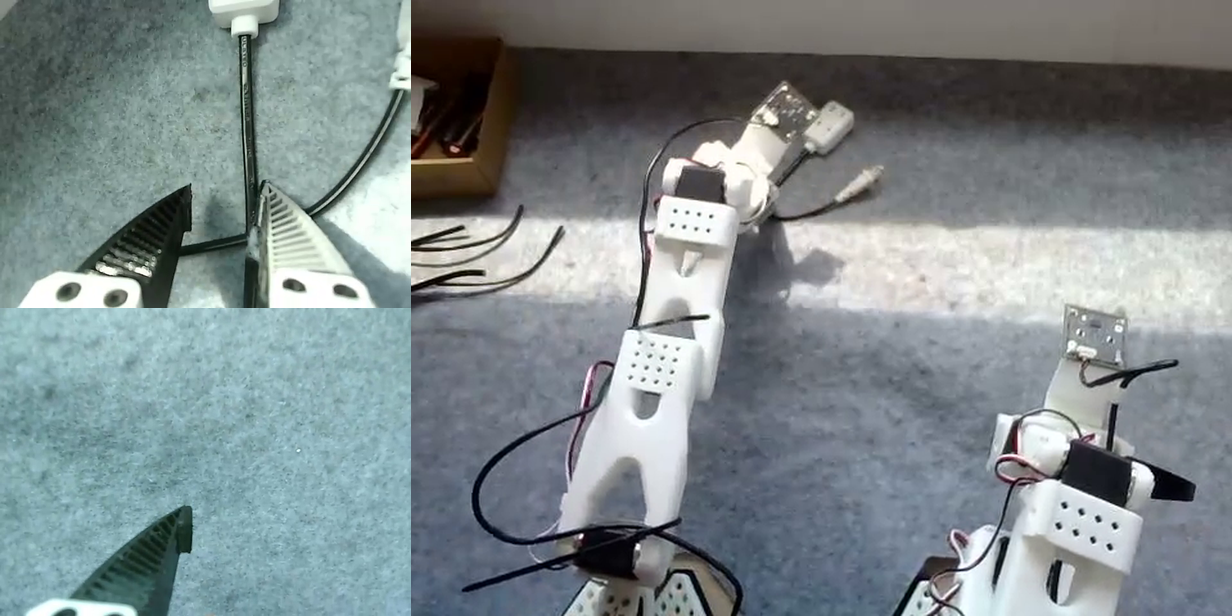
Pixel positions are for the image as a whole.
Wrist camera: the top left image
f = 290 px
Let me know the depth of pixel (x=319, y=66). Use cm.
around 12cm

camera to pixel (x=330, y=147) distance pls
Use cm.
around 12cm

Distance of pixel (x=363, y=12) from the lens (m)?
around 0.11m

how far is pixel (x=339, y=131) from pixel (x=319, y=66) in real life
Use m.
around 0.03m

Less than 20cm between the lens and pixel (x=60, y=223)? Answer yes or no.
yes

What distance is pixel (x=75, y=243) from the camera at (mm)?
around 151mm

